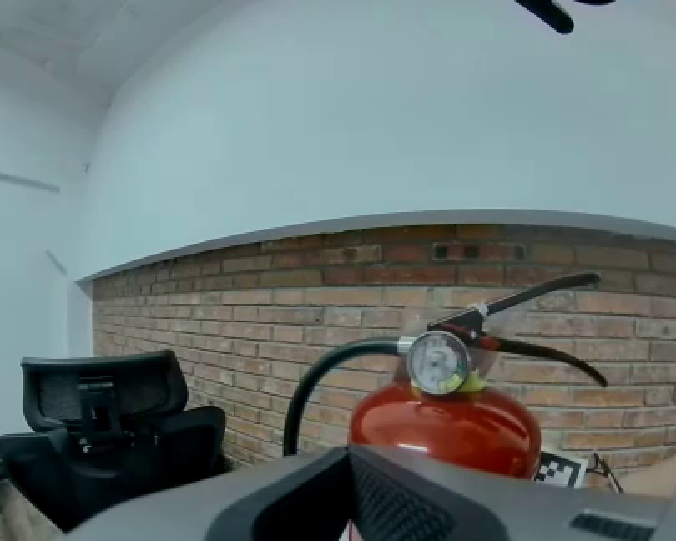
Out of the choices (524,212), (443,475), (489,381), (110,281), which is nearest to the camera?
(443,475)

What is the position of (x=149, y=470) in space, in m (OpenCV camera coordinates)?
(-0.410, 0.398, 0.353)

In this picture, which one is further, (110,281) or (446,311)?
(110,281)

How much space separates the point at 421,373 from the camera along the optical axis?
0.133m

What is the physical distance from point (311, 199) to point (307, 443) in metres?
0.710

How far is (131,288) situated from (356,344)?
61.96 inches

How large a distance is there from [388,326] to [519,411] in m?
0.525

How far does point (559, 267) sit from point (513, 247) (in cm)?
12.8

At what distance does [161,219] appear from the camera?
0.889 m

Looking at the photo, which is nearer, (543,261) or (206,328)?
(543,261)

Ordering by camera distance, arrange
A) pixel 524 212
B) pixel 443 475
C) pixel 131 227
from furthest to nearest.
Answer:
1. pixel 131 227
2. pixel 524 212
3. pixel 443 475

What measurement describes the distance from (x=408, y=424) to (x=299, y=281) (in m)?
0.673

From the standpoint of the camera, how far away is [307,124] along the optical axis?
26.20 inches

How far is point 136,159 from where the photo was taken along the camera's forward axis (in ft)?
3.611

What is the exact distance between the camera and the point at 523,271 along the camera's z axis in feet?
1.760

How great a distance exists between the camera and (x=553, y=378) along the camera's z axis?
45.6cm

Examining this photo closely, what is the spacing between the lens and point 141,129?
115.1 centimetres

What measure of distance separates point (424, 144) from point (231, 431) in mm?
1096

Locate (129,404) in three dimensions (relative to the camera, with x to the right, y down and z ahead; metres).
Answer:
(-0.375, 0.219, 0.330)

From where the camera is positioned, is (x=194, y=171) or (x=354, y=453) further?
(x=194, y=171)

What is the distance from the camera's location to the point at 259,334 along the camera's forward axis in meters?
0.798

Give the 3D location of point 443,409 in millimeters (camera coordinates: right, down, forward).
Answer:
(59, 76, 119)

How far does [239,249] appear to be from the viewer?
89.1cm
